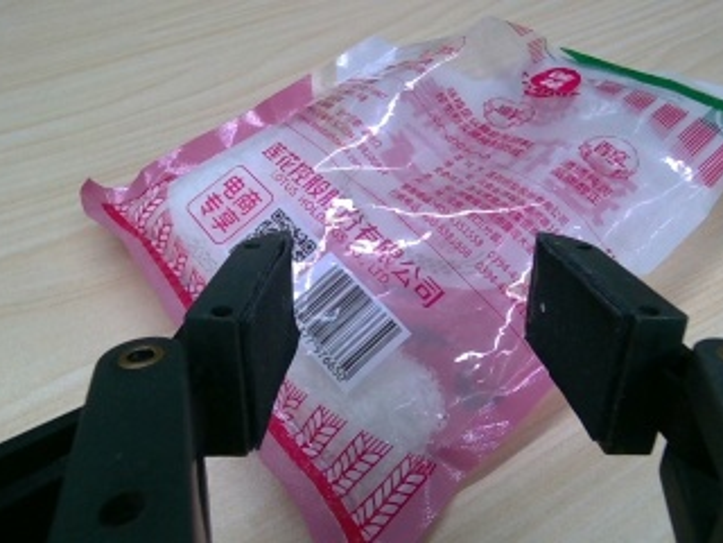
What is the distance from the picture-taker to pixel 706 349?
0.070 meters

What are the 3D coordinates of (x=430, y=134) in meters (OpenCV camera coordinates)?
(0.025, -0.049, 0.176)

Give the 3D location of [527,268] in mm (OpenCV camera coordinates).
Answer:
(49, -1, 143)

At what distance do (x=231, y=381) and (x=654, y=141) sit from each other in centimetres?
17.0

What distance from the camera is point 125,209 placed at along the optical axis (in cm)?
18.2

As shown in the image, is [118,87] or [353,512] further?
[118,87]

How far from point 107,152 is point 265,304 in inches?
6.73

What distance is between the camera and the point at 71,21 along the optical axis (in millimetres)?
282

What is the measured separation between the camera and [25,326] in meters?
0.166

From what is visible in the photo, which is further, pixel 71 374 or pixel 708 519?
pixel 71 374

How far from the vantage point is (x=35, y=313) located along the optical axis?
16.9 cm

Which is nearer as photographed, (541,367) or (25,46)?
(541,367)

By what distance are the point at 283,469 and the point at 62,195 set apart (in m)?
0.151

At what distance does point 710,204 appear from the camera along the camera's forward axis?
153 millimetres

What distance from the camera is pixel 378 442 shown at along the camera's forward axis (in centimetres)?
12.7

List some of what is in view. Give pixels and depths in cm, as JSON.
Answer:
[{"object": "packet", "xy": [434, 238], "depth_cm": 14.8}]

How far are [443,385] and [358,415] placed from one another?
0.98 inches

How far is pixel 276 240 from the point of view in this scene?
101 mm
